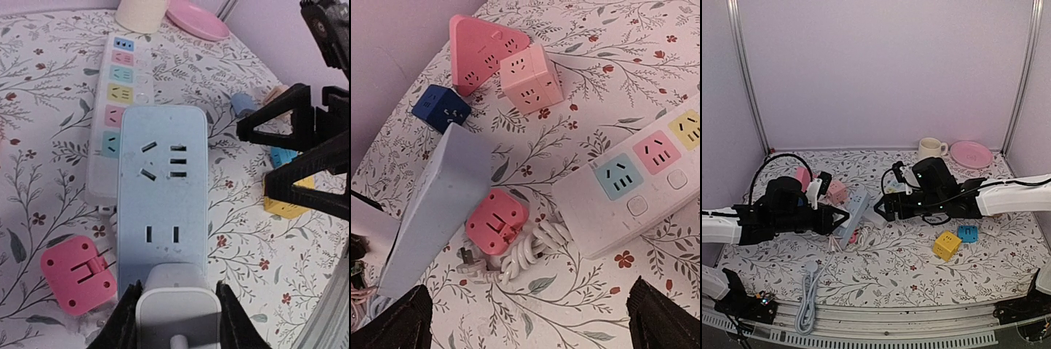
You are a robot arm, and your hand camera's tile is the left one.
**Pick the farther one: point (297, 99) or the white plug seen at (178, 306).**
point (297, 99)

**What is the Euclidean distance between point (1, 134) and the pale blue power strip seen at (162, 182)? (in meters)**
0.233

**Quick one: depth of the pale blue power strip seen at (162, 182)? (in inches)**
4.6

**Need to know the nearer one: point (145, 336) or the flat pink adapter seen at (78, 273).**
point (145, 336)

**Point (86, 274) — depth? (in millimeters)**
198

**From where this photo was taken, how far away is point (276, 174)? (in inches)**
5.1

